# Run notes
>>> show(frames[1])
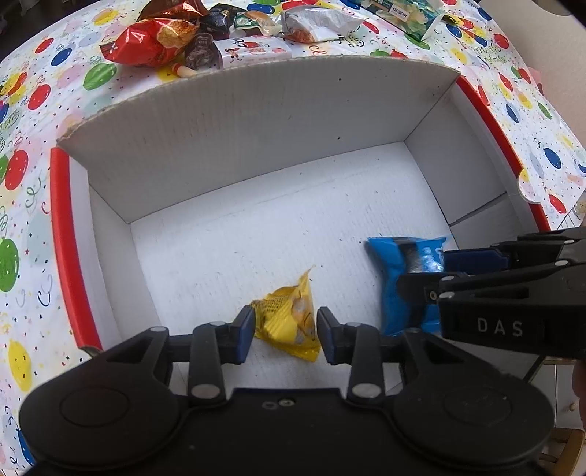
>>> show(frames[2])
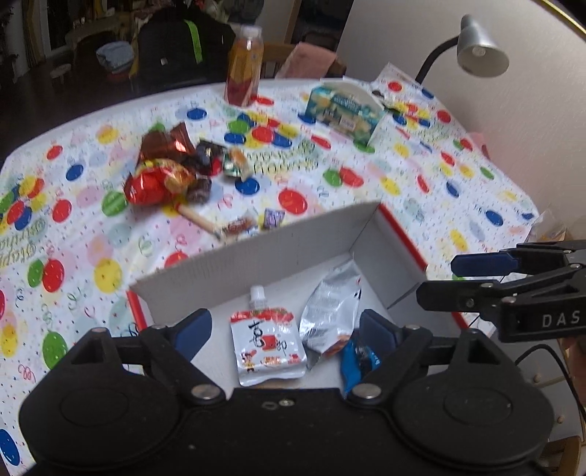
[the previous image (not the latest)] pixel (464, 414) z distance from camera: 4.4 centimeters
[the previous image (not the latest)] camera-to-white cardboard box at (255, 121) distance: 15.0 centimeters
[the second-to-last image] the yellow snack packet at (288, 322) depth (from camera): 13.8 centimeters
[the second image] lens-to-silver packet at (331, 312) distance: 29.5 centimeters
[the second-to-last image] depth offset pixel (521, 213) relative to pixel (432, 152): -7.2 centimeters
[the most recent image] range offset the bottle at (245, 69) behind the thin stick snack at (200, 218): 10.3 centimeters
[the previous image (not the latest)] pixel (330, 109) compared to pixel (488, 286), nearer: Pixel (488, 286)
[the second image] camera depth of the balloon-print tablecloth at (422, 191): 50.4 centimeters
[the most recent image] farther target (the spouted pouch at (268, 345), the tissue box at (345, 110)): The tissue box
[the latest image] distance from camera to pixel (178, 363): 7.1 centimeters
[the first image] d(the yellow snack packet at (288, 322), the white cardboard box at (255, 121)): 11.7 centimeters
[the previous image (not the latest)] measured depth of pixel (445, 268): 17.6 centimeters
